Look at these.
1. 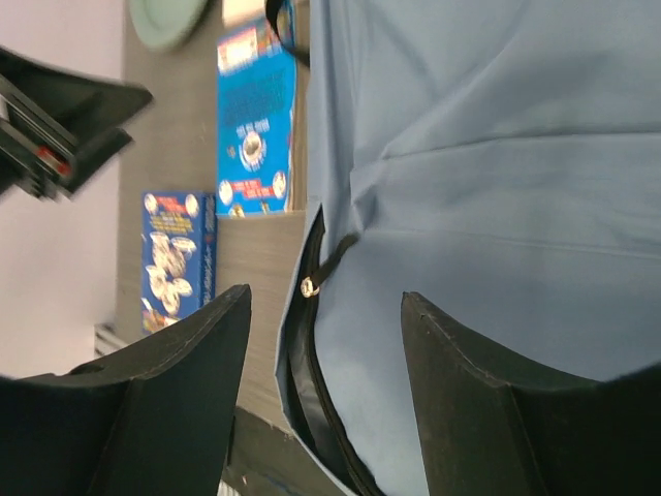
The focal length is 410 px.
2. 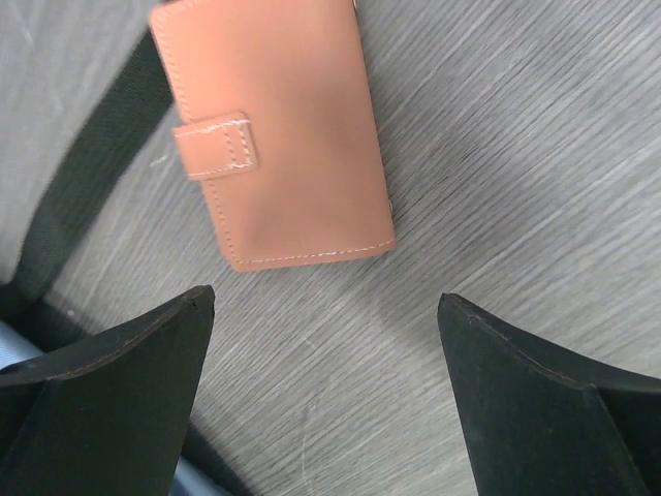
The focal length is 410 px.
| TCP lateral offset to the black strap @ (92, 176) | 11.9 cm left |
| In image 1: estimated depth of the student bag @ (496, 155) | 23.4 cm |
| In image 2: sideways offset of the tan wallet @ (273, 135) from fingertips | 1.9 cm left |
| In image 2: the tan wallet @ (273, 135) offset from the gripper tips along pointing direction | 4.2 cm |
